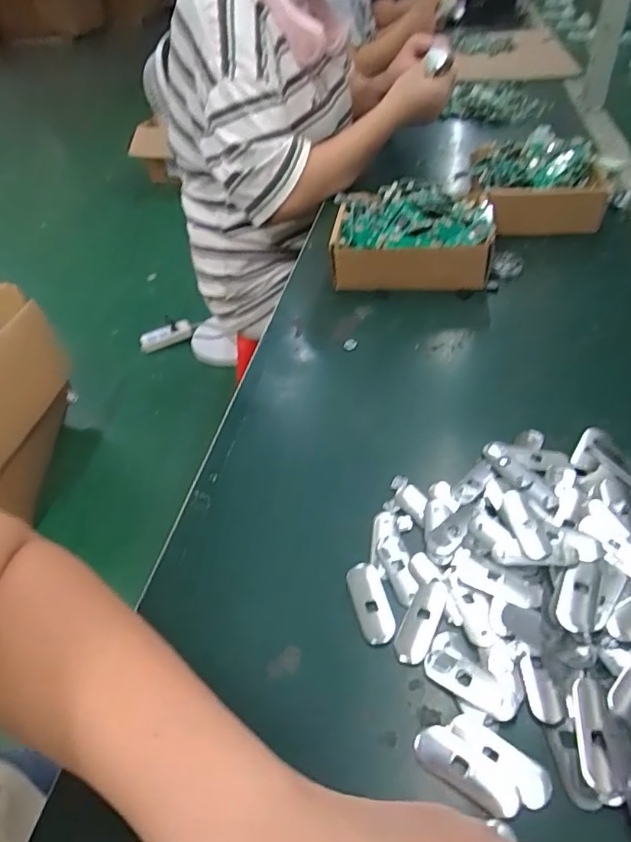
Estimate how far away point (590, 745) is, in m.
0.262
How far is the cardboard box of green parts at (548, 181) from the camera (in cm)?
68.1
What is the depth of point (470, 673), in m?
0.288
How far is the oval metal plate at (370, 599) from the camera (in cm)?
32.8
